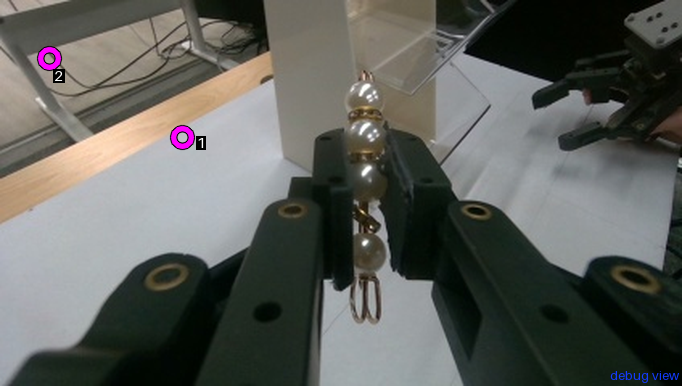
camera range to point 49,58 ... 186.5 cm
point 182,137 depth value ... 42.1 cm
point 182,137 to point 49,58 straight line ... 210.4 cm
